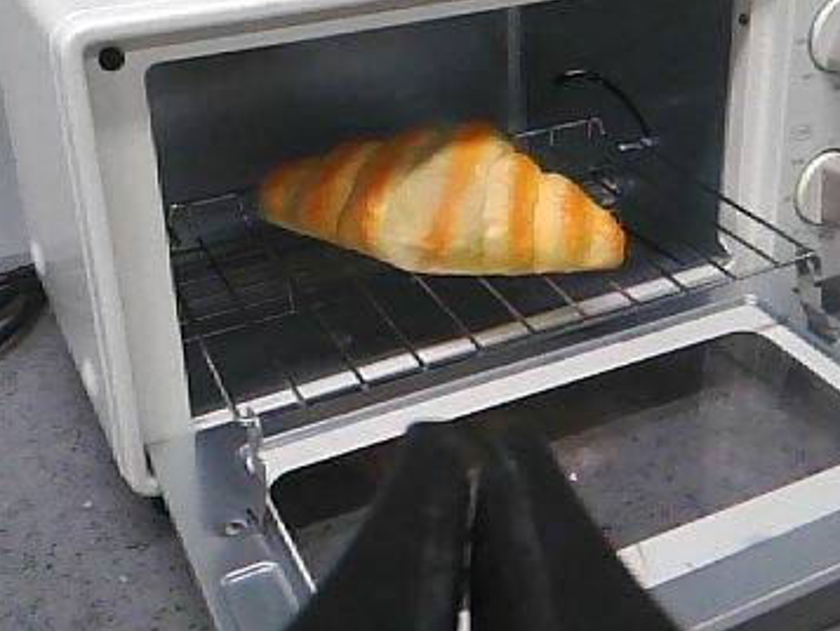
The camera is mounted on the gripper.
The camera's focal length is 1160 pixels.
The distance from the gripper fingertips to the bread is what?

333 millimetres.

